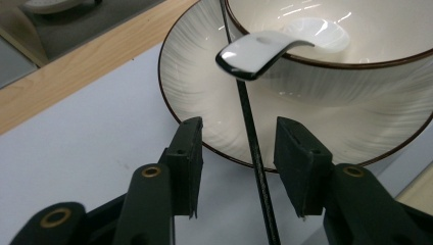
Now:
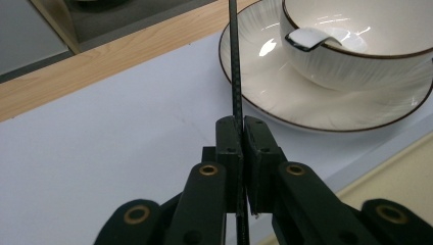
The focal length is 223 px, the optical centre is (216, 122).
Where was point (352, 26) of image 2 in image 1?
[328, 12]
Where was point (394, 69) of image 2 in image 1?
[394, 78]
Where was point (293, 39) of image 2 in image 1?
[229, 62]
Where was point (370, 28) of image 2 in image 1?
[351, 13]
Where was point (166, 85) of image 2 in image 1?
[105, 118]
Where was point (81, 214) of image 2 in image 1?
out of view
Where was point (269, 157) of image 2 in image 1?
on the gripper
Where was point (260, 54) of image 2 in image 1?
hidden
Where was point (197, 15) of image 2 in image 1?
[147, 20]
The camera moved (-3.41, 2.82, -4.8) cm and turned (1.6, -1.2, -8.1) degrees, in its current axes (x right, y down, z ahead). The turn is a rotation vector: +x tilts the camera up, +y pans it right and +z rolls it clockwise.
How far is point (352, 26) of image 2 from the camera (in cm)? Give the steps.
Match in image 1: (328, 12)
Lens distortion: small
Corrected for the turn = (328, 12) rotated by (-1.6, 1.2, 8.1) degrees = (346, 35)
Shift in y = 35 − 26 = 9 px, too small to triangulate
Estimated depth ≈ 20.1 cm
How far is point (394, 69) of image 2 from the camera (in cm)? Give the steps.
Match in image 1: (394, 78)
Lens distortion: small
Corrected for the turn = (394, 78) rotated by (-1.6, 1.2, 8.1) degrees = (405, 110)
Shift in y = 110 − 69 = 41 px
Pixels from centre = 110 − 122 = -12 px
Depth = (focal length × move down − pixels from centre × move ahead) ÷ shift = (223 × 2.82 − (-12) × (-4.8)) ÷ 41 = (628.86 − 57.6) ÷ 41 = 571.26 ÷ 41 = 13.9 cm
